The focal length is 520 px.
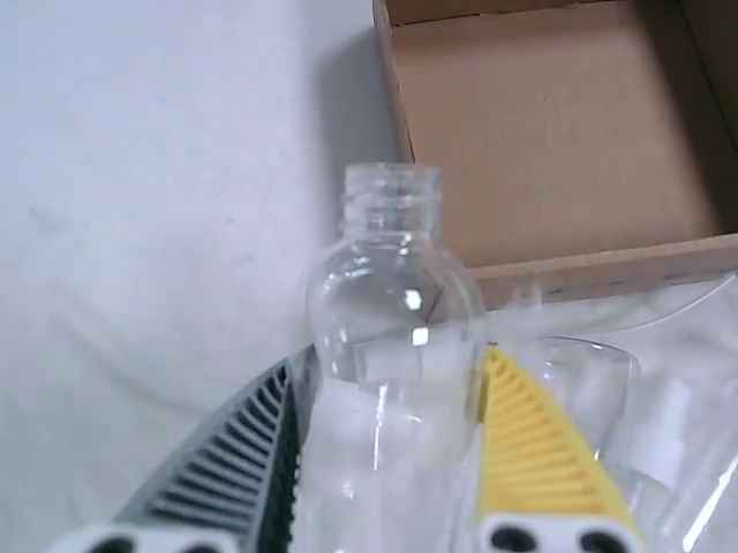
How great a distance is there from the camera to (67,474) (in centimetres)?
20.8

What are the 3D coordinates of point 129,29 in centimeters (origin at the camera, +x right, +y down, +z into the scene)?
(-12.9, -13.4, 28.0)

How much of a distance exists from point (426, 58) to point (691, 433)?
207 millimetres

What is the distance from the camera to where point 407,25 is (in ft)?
0.88

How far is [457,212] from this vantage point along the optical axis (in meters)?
0.24

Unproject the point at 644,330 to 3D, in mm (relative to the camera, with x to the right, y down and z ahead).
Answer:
(113, 21, 217)

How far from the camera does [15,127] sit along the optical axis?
26.5cm

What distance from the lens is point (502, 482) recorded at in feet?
0.29

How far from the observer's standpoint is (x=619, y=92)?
0.26 metres

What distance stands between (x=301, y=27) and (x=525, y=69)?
11.8 centimetres

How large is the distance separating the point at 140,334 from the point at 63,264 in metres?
0.05

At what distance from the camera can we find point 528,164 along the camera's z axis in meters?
0.25

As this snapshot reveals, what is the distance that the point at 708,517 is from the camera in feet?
0.63

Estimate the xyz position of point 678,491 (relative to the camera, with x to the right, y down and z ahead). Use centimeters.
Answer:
(11.5, 7.9, 19.4)

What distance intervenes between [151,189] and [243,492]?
200 millimetres

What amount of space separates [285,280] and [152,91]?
12.7 centimetres

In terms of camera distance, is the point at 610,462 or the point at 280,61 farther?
the point at 280,61

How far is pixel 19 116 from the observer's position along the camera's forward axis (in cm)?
26.7

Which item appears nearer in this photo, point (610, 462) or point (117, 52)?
point (610, 462)

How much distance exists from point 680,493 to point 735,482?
0.02m
